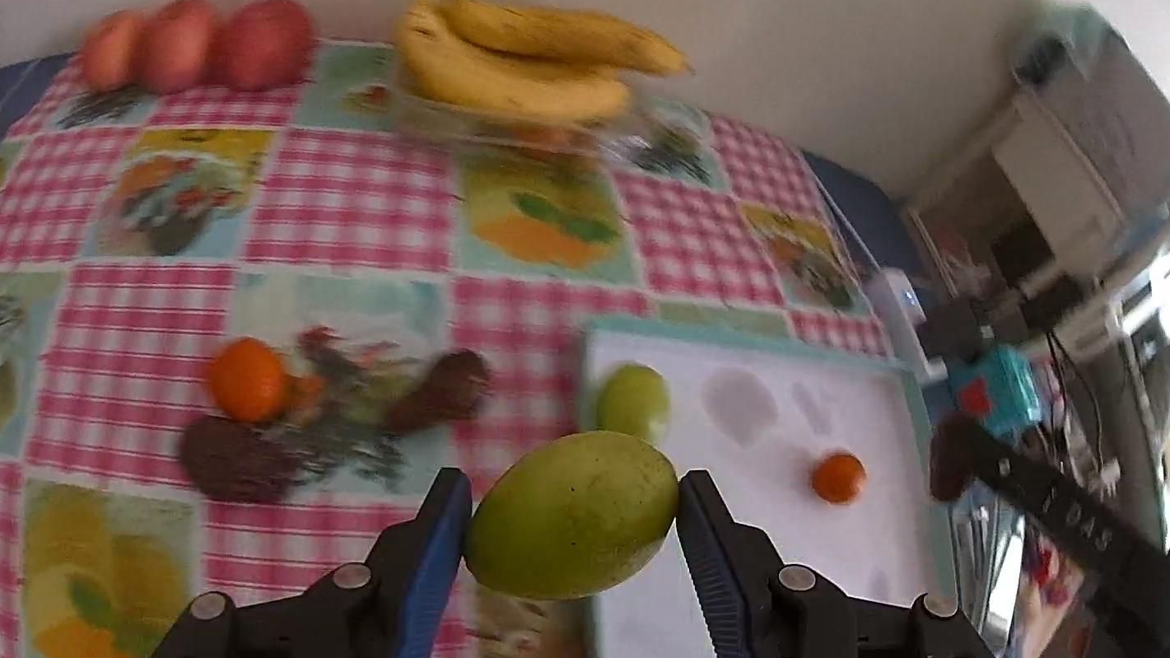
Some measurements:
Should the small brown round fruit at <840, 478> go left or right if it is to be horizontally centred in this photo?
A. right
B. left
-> B
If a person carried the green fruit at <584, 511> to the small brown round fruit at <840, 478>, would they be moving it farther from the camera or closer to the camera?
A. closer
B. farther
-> B
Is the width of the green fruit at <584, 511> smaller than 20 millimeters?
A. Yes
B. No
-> B
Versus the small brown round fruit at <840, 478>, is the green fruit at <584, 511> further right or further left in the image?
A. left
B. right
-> A
